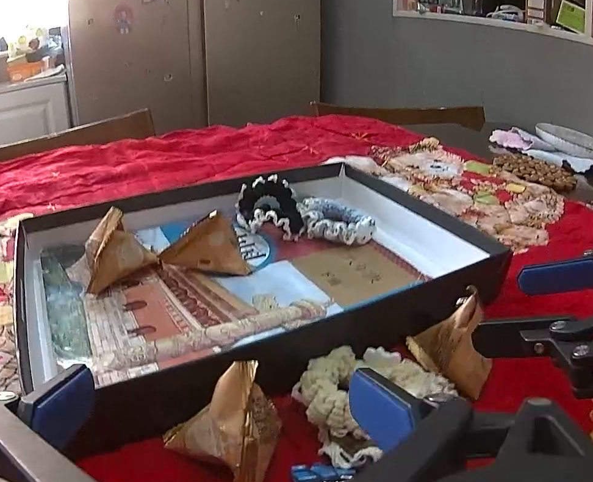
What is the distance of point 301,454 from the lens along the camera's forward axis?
0.636 ft

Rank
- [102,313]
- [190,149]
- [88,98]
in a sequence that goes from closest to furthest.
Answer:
[102,313] < [190,149] < [88,98]

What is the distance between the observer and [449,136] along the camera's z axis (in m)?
0.835

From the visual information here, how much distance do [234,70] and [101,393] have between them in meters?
1.495

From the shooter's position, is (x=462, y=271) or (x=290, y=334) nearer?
(x=290, y=334)

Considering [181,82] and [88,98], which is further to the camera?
[181,82]

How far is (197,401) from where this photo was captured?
200 millimetres

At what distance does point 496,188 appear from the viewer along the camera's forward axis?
1.765ft

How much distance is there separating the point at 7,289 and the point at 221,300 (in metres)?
0.169

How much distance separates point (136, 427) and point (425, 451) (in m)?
0.154

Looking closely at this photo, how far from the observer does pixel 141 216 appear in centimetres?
37.1

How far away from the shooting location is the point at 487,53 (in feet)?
3.624

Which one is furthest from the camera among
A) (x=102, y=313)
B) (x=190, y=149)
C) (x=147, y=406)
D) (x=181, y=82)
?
(x=181, y=82)

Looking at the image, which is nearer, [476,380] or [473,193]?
[476,380]

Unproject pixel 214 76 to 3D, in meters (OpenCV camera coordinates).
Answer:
(-0.269, -0.570, 1.478)

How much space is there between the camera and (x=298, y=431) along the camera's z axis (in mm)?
207

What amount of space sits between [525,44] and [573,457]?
120.2cm

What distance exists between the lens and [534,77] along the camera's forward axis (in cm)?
99.2

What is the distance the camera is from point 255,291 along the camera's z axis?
0.307 m

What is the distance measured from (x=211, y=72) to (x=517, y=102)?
3.228ft

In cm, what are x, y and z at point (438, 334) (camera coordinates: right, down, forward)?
(8.5, 5.3, 25.4)

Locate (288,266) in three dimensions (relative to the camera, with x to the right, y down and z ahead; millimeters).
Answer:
(-6, 19, 339)

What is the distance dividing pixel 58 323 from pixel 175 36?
1.340m
